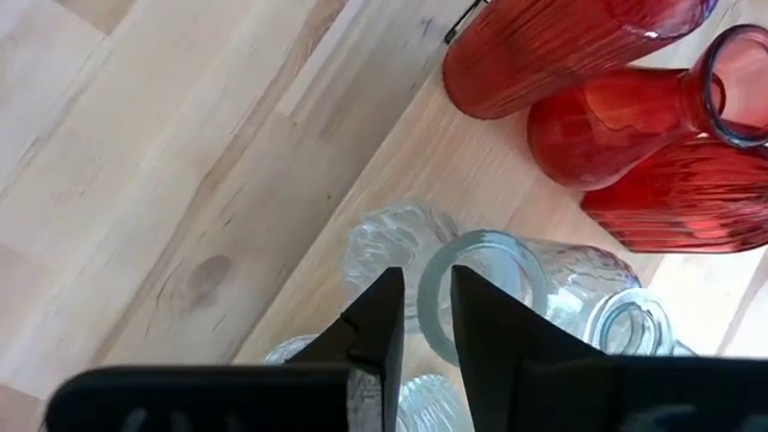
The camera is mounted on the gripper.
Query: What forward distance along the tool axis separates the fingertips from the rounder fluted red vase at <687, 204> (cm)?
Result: 8.3 cm from the fingertips.
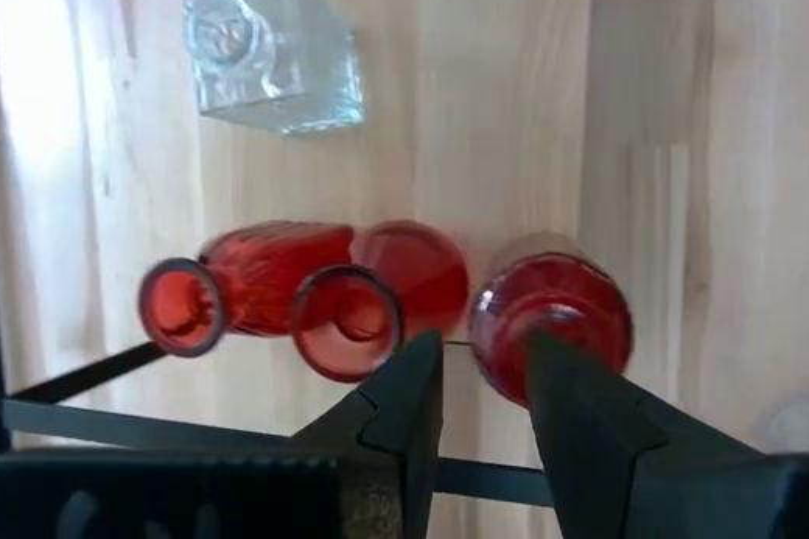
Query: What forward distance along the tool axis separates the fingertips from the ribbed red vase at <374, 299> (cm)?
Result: 7.0 cm from the fingertips.
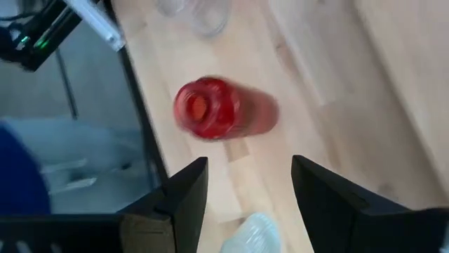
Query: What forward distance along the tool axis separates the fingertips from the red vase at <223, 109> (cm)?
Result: 5.4 cm from the fingertips.
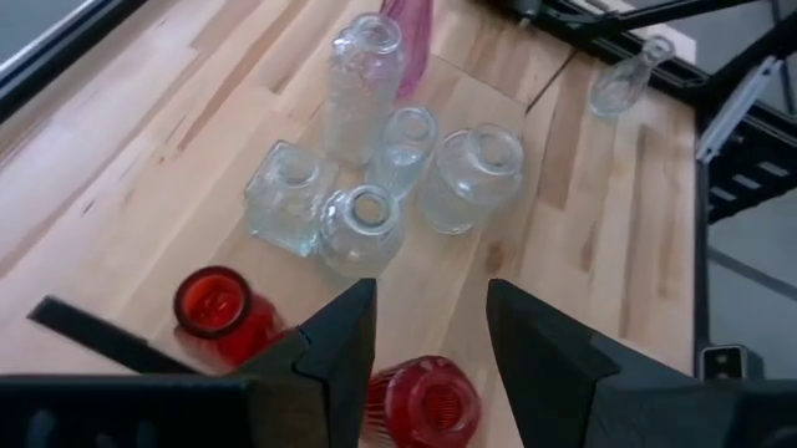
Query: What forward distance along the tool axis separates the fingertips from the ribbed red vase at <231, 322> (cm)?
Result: 7.4 cm from the fingertips.
